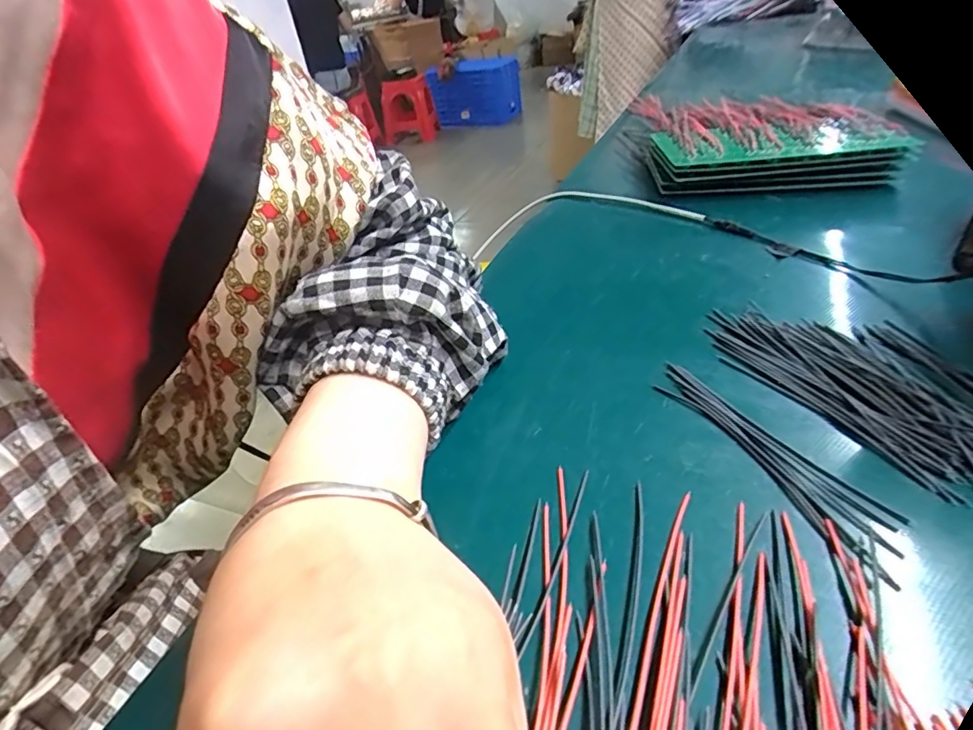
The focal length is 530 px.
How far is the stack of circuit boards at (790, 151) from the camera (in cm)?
50.8
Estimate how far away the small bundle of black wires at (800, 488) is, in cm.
23.0
